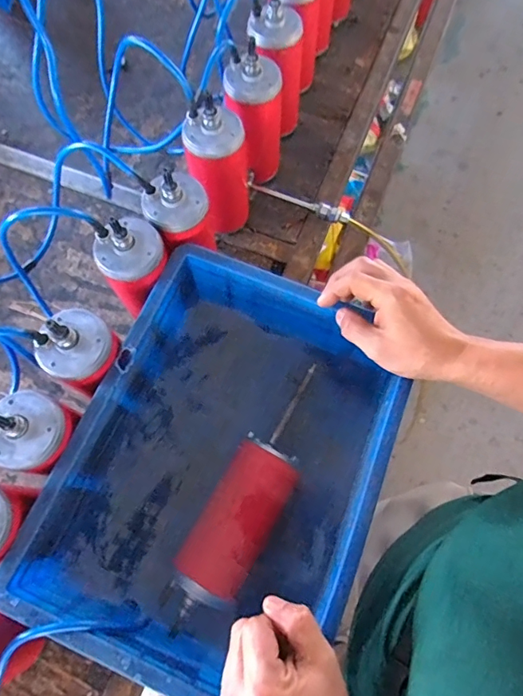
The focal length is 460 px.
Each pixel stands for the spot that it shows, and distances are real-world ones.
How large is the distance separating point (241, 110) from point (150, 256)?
0.25 metres

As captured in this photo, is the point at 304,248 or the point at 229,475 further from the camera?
the point at 304,248

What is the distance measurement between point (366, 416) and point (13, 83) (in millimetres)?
798

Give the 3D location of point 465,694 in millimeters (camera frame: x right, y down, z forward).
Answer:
(123, 208, 275)

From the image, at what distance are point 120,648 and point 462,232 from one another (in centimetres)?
157.2

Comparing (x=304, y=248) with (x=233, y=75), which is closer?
(x=233, y=75)

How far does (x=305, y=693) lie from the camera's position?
12.65 inches

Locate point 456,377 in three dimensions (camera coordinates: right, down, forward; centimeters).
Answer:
(18.1, 2.8, 42.7)

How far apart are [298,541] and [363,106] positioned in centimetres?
70.1

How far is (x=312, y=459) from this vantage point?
55.8 cm

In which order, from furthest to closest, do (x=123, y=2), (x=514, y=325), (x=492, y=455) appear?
(x=514, y=325)
(x=492, y=455)
(x=123, y=2)

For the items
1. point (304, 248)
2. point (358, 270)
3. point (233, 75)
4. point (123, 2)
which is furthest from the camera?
point (123, 2)

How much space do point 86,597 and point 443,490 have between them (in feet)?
1.40

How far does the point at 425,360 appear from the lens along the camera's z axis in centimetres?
42.4

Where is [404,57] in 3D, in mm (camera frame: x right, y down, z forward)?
(533, -1083, 1709)

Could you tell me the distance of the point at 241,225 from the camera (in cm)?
69.4

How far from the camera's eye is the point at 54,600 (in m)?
0.43

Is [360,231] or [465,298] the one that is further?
[465,298]

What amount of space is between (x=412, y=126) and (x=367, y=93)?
40.72 inches

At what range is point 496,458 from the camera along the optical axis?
1.30m

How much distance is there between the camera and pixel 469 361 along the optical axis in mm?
416

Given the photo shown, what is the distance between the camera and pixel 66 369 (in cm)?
45.1

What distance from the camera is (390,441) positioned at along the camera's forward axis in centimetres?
45.3
